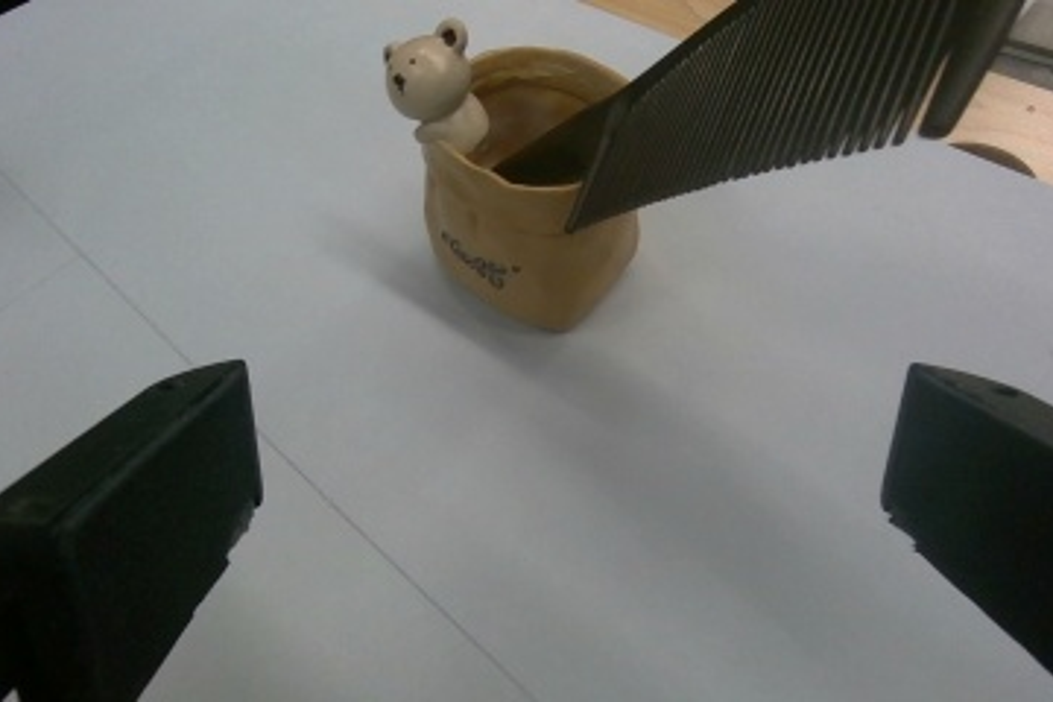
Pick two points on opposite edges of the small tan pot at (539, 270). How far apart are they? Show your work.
Actual size ~ 9.9 cm
Opposite edges: (530, 48), (530, 323)
Size in the image = 323 - 48 = 275 px
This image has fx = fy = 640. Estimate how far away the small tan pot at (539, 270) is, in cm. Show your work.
Distance = focal length * actual size / size in the image = 640 * 9.9 / 275 = 23.0 cm
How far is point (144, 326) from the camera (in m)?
0.27
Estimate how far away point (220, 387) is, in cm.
8.2
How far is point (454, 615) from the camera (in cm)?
20.0
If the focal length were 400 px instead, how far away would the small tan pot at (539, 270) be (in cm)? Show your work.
Distance = focal length * actual size / size in the image = 400 * 9.9 / 275 = 14.4 cm
